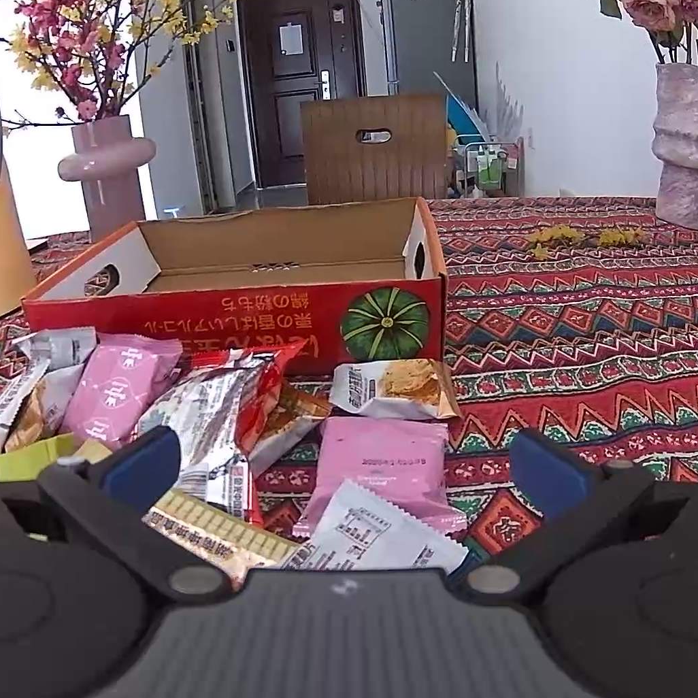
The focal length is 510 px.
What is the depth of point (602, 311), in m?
0.392
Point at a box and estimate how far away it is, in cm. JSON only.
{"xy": [283, 289], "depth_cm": 31.9}
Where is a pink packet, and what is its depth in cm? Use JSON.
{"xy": [396, 458], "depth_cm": 23.2}
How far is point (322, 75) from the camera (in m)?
4.496
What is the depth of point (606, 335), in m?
0.357
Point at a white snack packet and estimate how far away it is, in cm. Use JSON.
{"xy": [362, 531], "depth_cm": 17.9}
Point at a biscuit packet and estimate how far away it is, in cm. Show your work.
Position in the image: (407, 387)
Endpoints: (331, 390), (454, 390)
Size in the image = 454 - 331 = 123 px
Actual size ≈ 7.4 cm
Distance from the camera = focal length · actual size / size in the image = 510 · 7.4 / 123 = 30.7 cm
